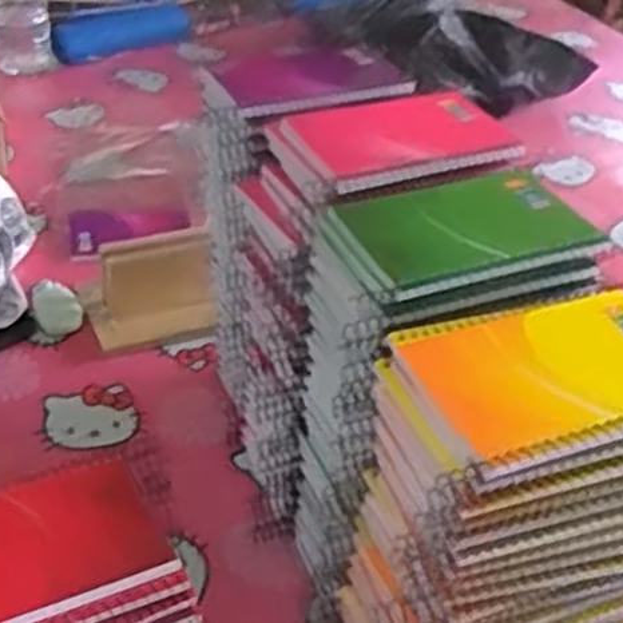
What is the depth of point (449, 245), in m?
0.528
